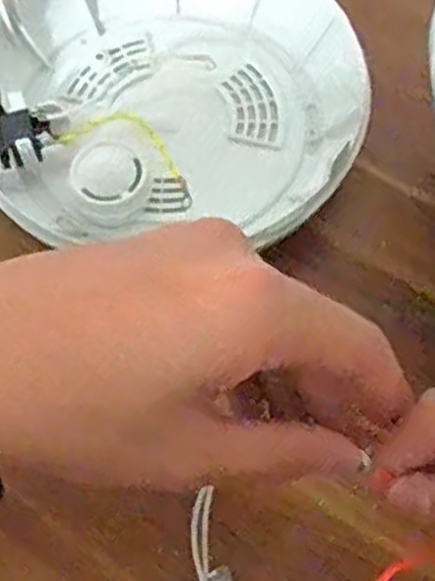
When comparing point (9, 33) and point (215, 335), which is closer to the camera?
point (215, 335)

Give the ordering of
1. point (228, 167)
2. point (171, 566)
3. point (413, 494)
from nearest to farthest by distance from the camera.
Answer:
1. point (413, 494)
2. point (171, 566)
3. point (228, 167)

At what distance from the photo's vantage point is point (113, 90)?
0.435m

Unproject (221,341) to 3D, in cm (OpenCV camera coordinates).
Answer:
(0.1, 1.4, 21.7)

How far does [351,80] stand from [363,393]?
239 mm

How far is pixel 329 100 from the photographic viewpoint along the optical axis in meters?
0.433

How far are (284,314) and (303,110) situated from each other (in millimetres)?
237

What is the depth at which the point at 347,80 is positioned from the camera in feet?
1.407

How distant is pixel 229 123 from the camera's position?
16.68 inches

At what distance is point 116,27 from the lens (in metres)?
0.463

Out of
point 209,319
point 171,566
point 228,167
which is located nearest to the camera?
point 209,319

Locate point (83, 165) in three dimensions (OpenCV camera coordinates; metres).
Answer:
(-0.067, -0.062, 0.388)

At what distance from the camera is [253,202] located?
1.327ft

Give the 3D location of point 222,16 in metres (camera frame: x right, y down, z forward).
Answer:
(0.003, -0.157, 0.459)

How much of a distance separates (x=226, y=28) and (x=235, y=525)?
28.6cm

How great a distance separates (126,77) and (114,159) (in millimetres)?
75

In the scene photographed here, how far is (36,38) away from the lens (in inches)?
17.27

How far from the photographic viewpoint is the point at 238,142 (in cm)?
42.1

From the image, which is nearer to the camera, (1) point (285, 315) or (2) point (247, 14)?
(1) point (285, 315)

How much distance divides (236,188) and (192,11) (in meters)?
0.124

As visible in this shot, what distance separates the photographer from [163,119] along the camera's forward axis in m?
0.424
